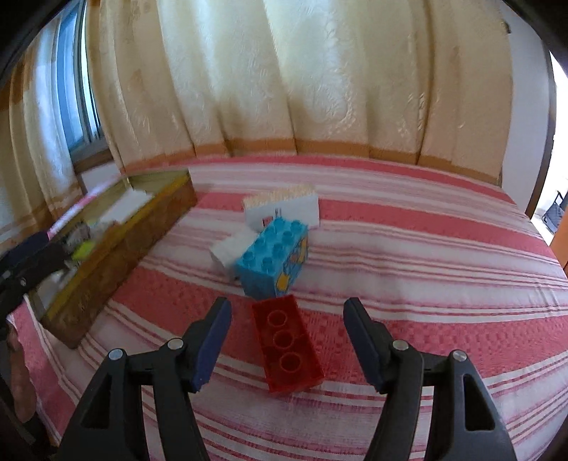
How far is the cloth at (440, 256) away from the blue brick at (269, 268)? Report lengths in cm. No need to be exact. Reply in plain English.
Close to 18 centimeters.

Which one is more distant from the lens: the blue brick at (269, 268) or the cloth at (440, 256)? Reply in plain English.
I'd go with the cloth.

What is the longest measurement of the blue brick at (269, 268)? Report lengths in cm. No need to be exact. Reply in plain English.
My estimate is 7 centimeters.

